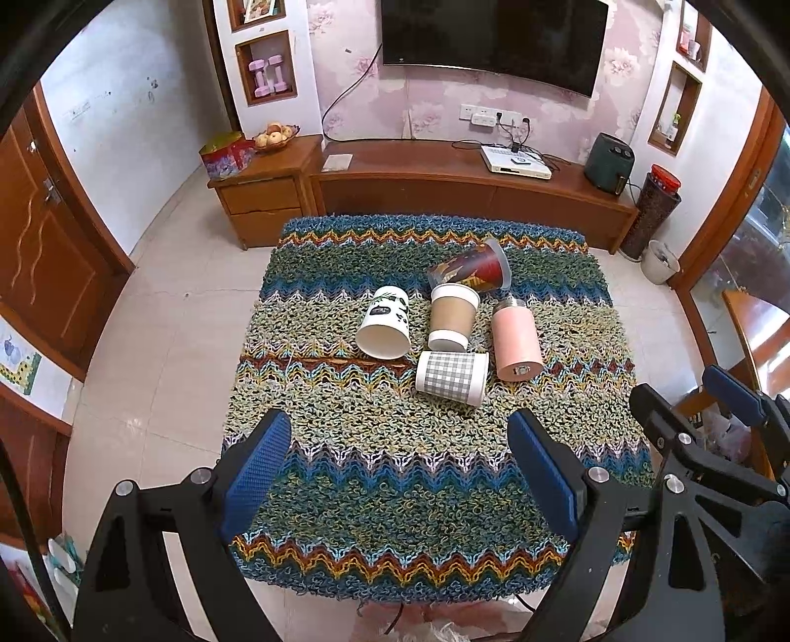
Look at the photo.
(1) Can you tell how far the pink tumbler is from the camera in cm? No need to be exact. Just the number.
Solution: 37
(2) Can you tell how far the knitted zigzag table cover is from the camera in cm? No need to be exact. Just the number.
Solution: 33
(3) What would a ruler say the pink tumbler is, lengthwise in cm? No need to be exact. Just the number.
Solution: 12
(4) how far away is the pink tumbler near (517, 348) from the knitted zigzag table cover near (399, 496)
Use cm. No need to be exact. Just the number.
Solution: 24
